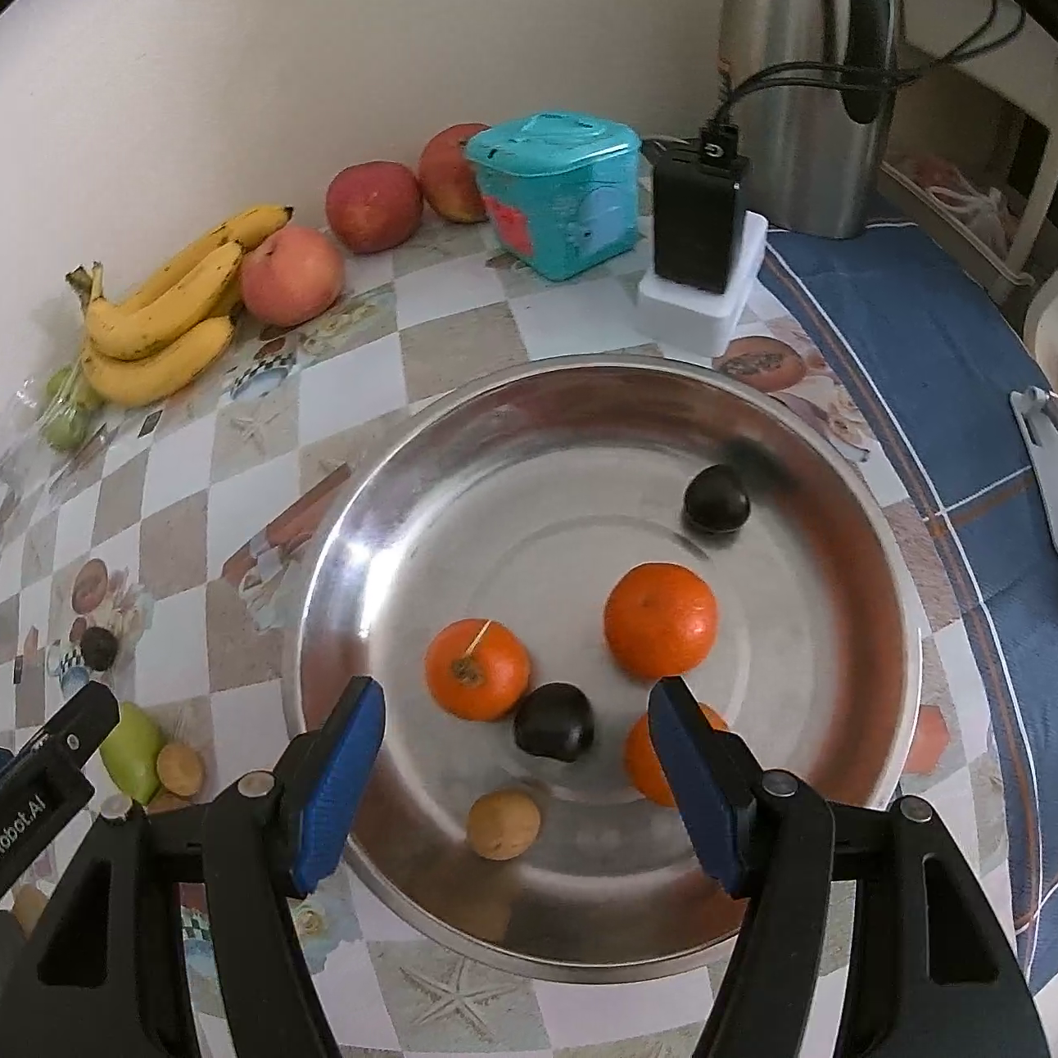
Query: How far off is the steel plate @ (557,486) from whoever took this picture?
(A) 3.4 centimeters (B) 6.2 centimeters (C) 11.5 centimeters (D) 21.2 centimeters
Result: D
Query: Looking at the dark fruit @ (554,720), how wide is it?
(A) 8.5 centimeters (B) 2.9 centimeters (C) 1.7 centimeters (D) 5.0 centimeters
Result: B
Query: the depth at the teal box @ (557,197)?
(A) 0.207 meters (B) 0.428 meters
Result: A
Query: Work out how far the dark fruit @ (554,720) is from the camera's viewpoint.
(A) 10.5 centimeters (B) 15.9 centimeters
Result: B
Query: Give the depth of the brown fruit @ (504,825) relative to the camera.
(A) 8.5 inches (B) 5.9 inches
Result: B
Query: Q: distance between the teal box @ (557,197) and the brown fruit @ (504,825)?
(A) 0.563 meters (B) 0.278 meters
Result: B
